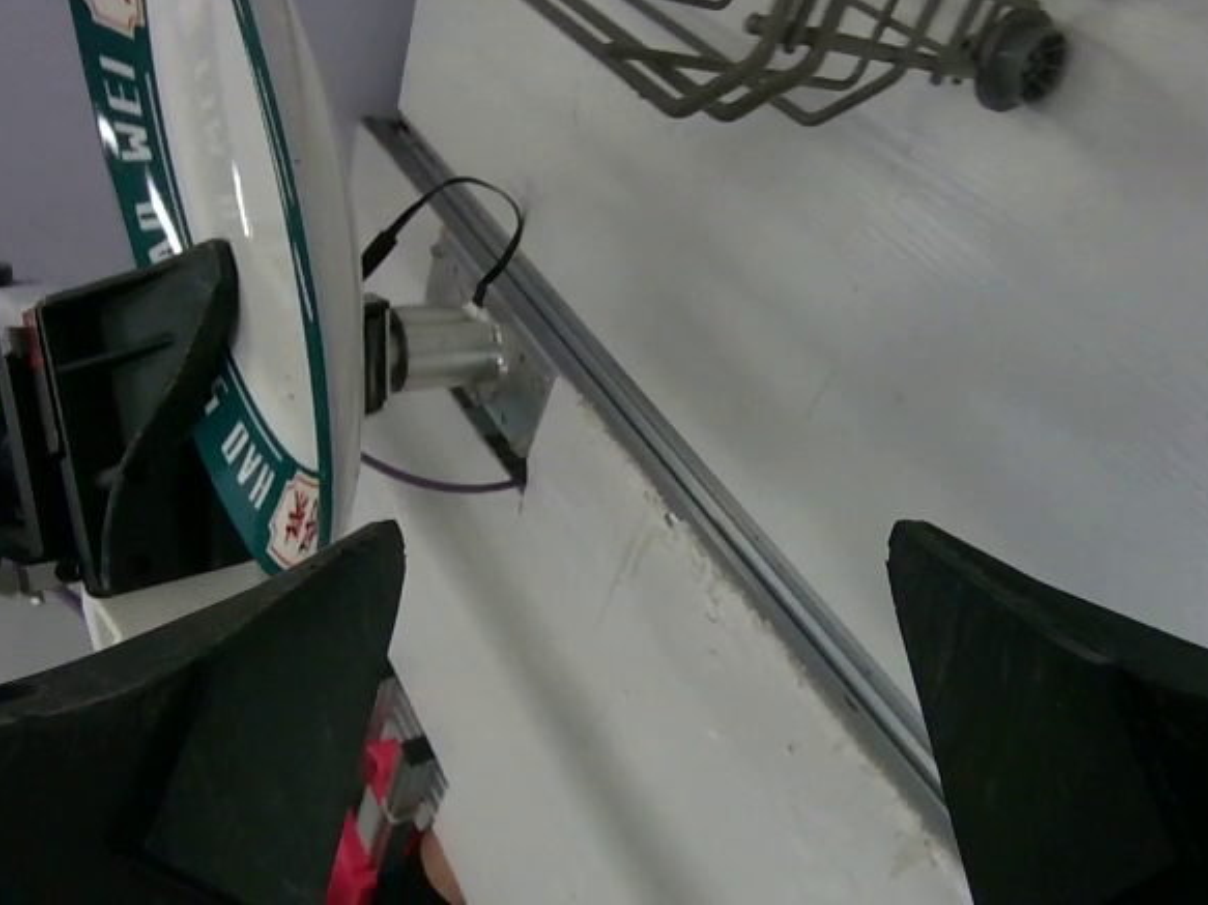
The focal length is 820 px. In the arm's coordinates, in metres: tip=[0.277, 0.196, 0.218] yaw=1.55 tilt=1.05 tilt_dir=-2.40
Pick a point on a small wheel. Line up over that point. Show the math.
Small wheel: pixel (1022, 50)
Where the gripper would land: (1135, 408)
Gap right in the picture ≈ -0.035 m
Gap up in the picture ≈ 0.125 m
Picture right, in the arm's axes = (cos(yaw), sin(yaw)) = (cos(1.55), sin(1.55)) = (0.021, 1.000)
Picture up, in the arm's axes = (-sin(yaw), cos(yaw)) = (-1.000, 0.021)
Move = gap right × picture right + gap up × picture up = -0.035 × (0.021, 1.000) + 0.125 × (-1.000, 0.021) = (-0.126, -0.032) m
Goal = tip + move = (0.277, 0.196) + (-0.126, -0.032) = (0.151, 0.164) m
Distance to move = √((-0.126)² + (-0.032)²) = 0.130 m
Lined up before moving (within 0.02 m)? 0.130 ≥ 0.02, so no
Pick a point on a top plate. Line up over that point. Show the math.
Top plate: pixel (216, 127)
Where the gripper would land: (1135, 408)
Gap right in the picture ≈ -0.141 m
Gap up in the picture ≈ 0.089 m
Picture right, in the arm's axes = (cos(yaw), sin(yaw)) = (cos(1.55), sin(1.55)) = (0.021, 1.000)
Picture up, in the arm's axes = (-sin(yaw), cos(yaw)) = (-1.000, 0.021)
Move = gap right × picture right + gap up × picture up = -0.141 × (0.021, 1.000) + 0.089 × (-1.000, 0.021) = (-0.092, -0.139) m
Goal = tip + move = (0.277, 0.196) + (-0.092, -0.139) = (0.185, 0.057) m
Distance to move = √((-0.092)² + (-0.139)²) = 0.167 m
Lined up before moving (within 0.02 m)? 0.167 ≥ 0.02, so no
